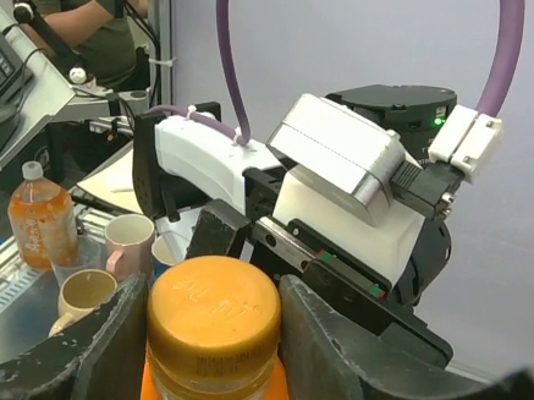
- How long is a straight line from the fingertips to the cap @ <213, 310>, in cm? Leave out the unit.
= 2.2
